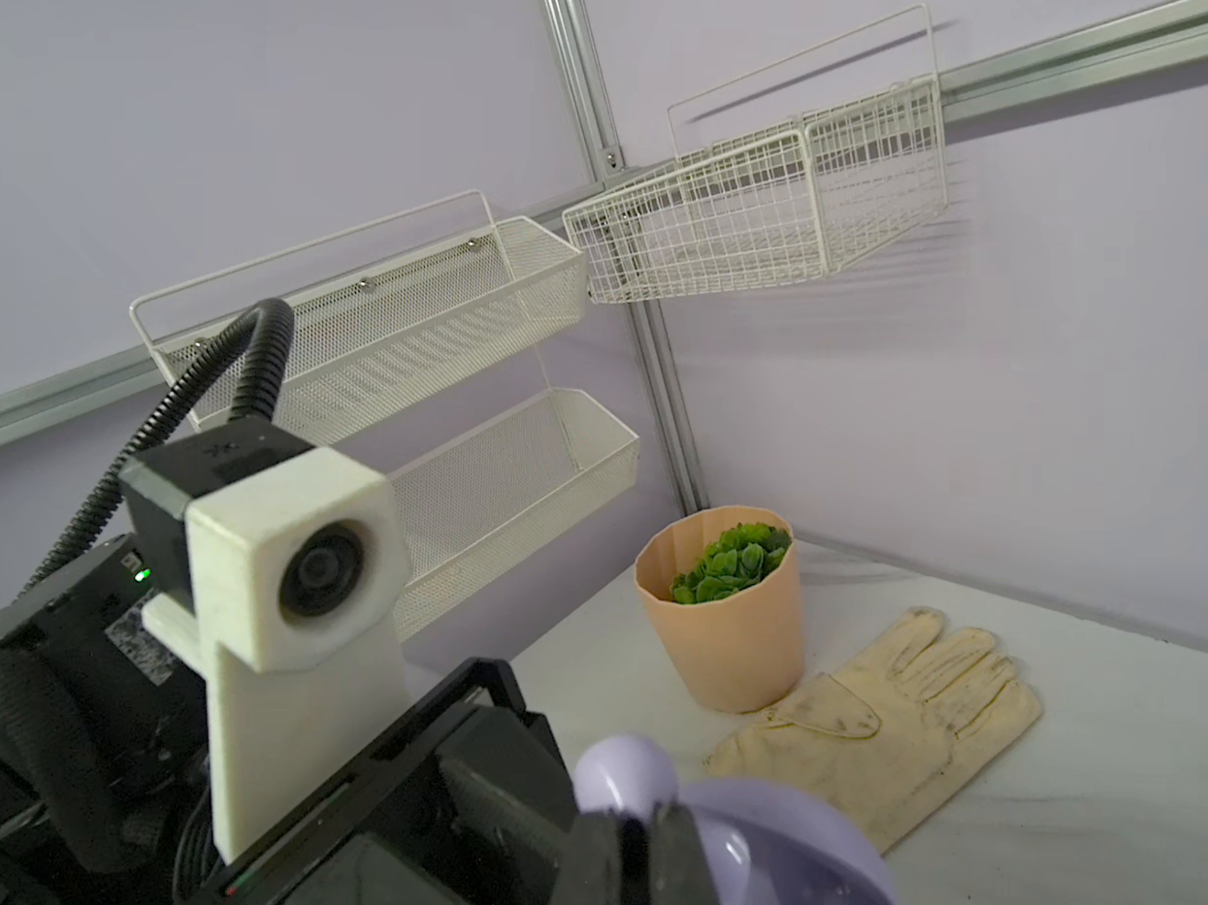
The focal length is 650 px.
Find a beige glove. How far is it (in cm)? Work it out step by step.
Location: (881, 735)
Edge pixels: (827, 674), (933, 810)
Span in the image = √((933 - 827)² + (810 - 674)²) = 172 px
Real span ≈ 12.3 cm
Distance from the camera = focal length × real span / span in the image = 650 × 12.3 / 172 = 46.5 cm
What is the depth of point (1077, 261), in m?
0.453
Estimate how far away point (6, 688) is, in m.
0.161
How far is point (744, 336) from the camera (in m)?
0.724
